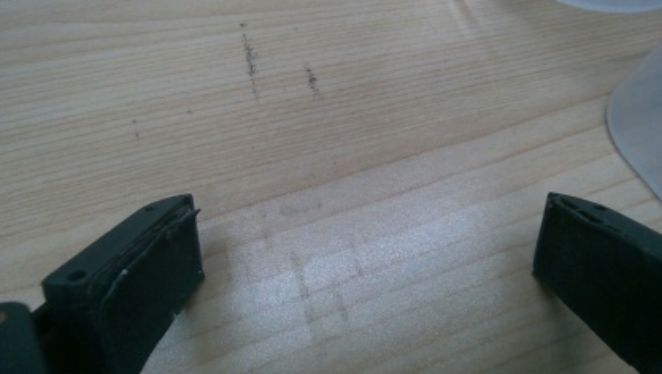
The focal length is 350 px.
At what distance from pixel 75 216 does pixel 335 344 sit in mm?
88

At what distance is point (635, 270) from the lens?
0.062 m

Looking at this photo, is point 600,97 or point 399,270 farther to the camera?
point 600,97

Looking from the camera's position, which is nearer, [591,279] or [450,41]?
[591,279]

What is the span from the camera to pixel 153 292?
0.225 ft

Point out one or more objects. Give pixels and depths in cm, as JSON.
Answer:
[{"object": "wooden tabletop", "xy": [327, 140], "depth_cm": 11.8}]

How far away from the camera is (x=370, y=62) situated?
0.134 meters

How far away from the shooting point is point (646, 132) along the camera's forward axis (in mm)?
117

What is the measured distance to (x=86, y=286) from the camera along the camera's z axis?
0.176 ft

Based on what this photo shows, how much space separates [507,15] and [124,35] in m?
0.160

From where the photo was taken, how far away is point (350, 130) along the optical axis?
0.394ft

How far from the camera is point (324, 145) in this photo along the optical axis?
0.387 feet

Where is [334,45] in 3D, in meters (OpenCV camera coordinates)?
(0.001, -0.057, 0.138)

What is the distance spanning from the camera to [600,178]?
0.367 ft

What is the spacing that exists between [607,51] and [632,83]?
1.9 cm

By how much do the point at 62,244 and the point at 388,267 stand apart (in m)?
0.097

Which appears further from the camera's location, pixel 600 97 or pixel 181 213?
pixel 600 97

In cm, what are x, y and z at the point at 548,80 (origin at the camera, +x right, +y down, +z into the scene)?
(8.3, -4.1, 13.0)
